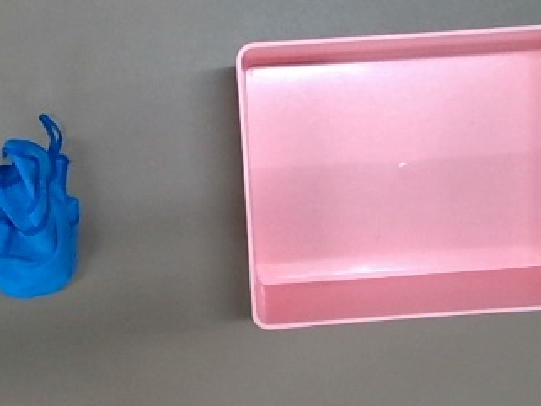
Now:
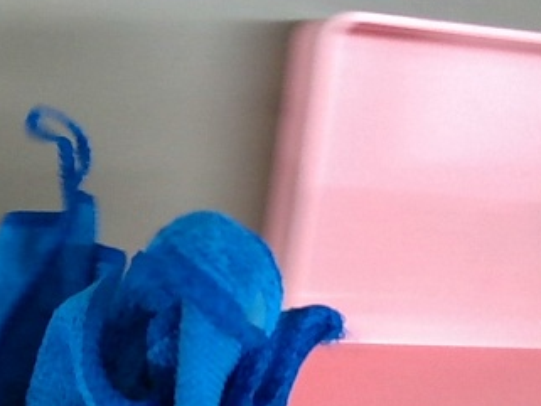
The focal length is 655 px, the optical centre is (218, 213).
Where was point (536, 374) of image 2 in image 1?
[463, 283]
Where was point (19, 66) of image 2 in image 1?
[76, 118]
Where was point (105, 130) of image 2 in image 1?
[132, 150]
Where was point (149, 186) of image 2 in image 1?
[164, 183]
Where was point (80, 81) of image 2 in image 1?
[113, 122]
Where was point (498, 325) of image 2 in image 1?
[433, 256]
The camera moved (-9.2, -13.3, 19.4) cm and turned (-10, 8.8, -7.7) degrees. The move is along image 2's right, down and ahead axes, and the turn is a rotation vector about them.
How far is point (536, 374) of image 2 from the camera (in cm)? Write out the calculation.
In image 1: (463, 283)
Lens distortion: small
Corrected for the turn = (463, 283) rotated by (10, -8.8, 7.7) degrees = (349, 192)
Disparity in x = 349 - 536 = -187 px
Pixels from centre = 349 - 218 = 131 px
Depth = (focal length × move right - pixels from centre × move ahead) / disparity = (655 × (-9.2) - 131 × 19.4) / (-187) = (-6026 - 2541.4) / (-187) = -8567.4 / (-187) = 45.8 cm
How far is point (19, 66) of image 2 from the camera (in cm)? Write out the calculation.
In image 1: (76, 118)
Lens distortion: small
Corrected for the turn = (76, 118) rotated by (10, -8.8, 7.7) degrees = (-19, -38)
Disparity in y = -38 - 66 = -104 px
Pixels from centre = -38 - 213 = -251 px
Depth = (focal length × move down - pixels from centre × move ahead) / disparity = (655 × (-13.3) - (-251) × 19.4) / (-104) = (-8711.5 - (-4869.4)) / (-104) = -3842.1 / (-104) = 36.9 cm
